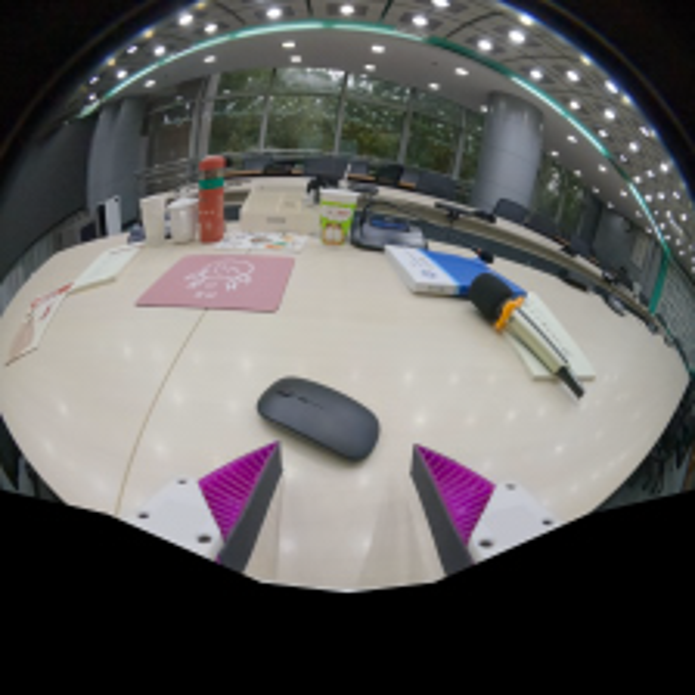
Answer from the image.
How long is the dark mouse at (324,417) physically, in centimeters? 10.5
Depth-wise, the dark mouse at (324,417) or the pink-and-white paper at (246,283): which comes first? dark mouse
